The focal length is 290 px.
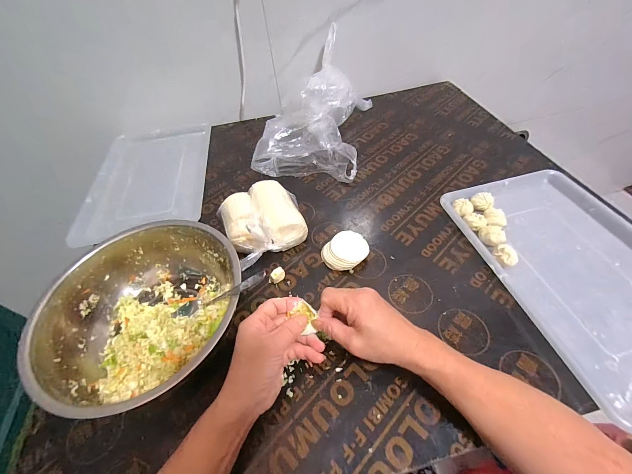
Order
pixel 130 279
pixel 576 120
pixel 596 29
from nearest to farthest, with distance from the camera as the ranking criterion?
pixel 130 279 → pixel 596 29 → pixel 576 120

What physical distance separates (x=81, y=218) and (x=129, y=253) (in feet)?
0.713

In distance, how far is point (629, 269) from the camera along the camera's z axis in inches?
16.03

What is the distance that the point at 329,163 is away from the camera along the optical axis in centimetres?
60.9

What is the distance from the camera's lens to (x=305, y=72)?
2.358ft

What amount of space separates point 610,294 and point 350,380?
37.2cm

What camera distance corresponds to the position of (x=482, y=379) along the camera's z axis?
0.937 ft

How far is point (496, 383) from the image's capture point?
285 millimetres

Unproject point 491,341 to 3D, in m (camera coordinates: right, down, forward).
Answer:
(0.227, 0.135, 0.370)

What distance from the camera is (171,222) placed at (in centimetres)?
42.9

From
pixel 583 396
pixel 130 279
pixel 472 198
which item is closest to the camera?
pixel 583 396

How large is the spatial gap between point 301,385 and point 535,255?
1.293ft

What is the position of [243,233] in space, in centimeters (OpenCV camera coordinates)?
(-11.0, -0.6, 43.8)

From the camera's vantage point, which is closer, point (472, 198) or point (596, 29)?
point (472, 198)

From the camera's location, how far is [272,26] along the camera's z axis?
25.30 inches

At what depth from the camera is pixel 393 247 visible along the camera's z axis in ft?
1.557

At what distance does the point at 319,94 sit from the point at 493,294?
0.506 m

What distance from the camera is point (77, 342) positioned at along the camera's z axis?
1.227ft

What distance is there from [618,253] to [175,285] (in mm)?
674

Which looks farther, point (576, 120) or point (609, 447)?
point (576, 120)

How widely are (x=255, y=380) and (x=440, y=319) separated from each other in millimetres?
256

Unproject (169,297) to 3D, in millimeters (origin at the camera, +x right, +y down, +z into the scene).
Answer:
(-225, 93, 439)

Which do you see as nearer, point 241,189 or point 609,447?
point 609,447
